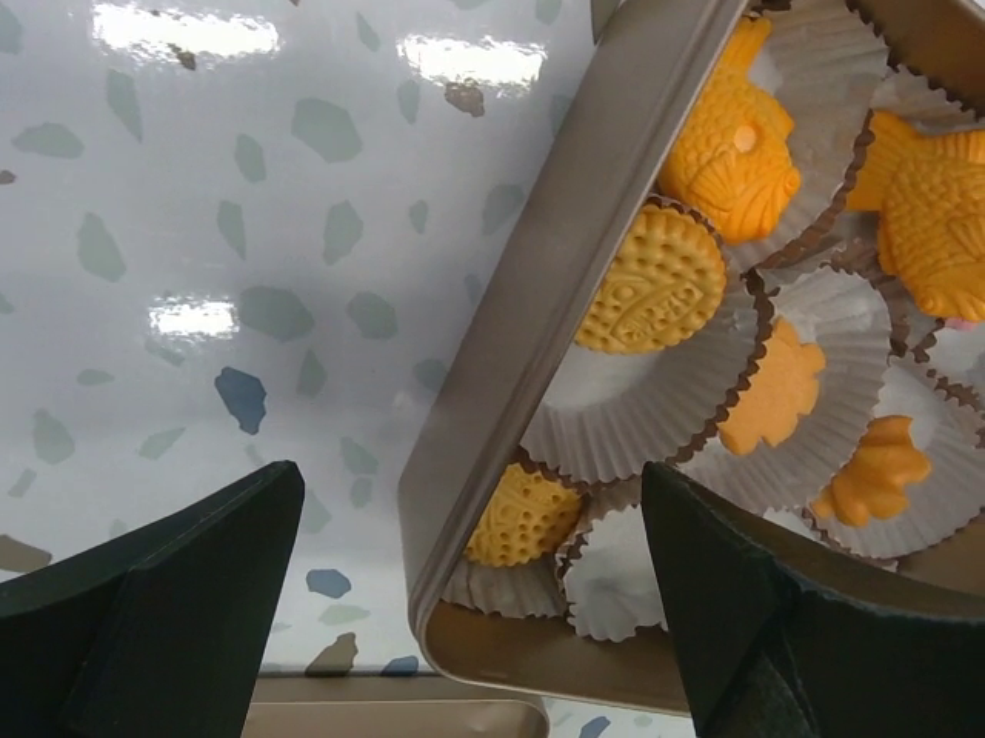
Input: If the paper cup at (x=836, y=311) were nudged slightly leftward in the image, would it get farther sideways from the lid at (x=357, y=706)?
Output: No.
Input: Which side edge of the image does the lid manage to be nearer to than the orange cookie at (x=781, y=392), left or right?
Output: Left.
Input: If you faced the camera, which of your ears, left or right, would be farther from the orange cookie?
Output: Right.
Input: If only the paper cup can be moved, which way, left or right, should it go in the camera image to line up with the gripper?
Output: Left.
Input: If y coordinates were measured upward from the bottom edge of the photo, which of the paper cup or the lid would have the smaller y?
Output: The lid.
